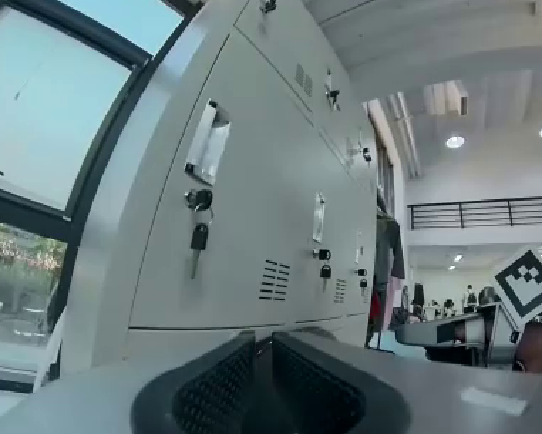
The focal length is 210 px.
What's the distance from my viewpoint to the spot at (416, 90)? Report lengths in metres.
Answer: 3.992 m
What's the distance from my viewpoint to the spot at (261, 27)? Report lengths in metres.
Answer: 0.339 m
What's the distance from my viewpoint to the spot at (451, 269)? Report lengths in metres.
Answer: 4.933 m
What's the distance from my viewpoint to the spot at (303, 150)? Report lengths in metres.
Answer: 0.416 m
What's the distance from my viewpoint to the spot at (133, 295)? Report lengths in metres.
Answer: 0.161 m
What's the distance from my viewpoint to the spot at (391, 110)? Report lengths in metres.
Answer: 4.369 m
